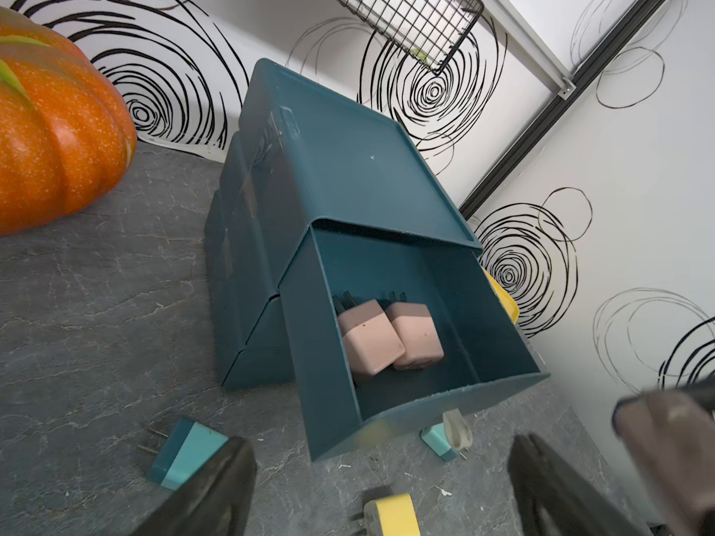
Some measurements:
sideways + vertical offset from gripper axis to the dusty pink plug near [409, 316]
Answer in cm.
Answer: right 2.3, then down 7.3
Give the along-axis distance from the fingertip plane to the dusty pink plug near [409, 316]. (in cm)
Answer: 15.9
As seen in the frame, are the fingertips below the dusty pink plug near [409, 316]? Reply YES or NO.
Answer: YES
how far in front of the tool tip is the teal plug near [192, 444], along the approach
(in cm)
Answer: 11.5
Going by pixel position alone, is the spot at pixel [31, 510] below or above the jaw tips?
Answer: below
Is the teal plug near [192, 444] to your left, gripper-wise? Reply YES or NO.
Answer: YES
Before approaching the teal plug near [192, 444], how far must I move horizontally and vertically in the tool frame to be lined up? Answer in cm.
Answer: left 15.1, then down 15.8
